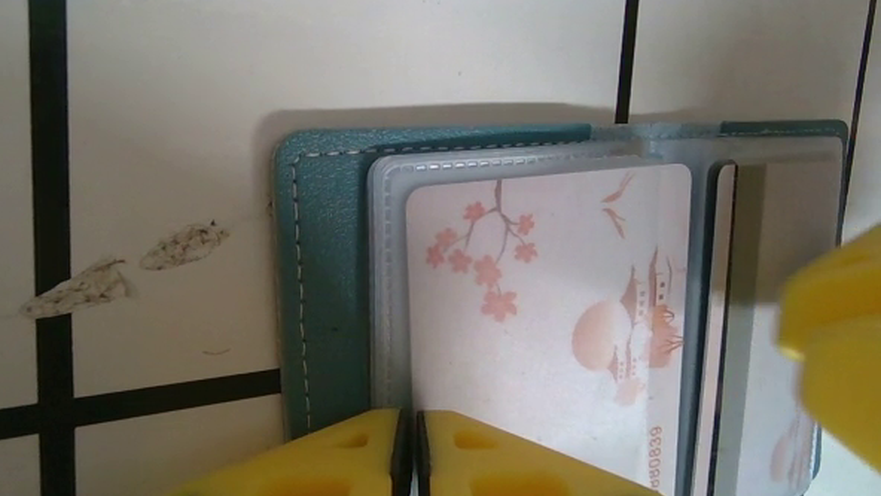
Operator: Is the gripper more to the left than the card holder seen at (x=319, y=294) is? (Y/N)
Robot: N
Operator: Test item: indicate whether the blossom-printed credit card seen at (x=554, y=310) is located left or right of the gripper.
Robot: right
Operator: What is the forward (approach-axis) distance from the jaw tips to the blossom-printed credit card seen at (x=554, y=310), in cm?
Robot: 1.4
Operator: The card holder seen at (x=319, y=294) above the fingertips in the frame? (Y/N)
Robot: Y
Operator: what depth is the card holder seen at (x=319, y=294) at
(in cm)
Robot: 8.7
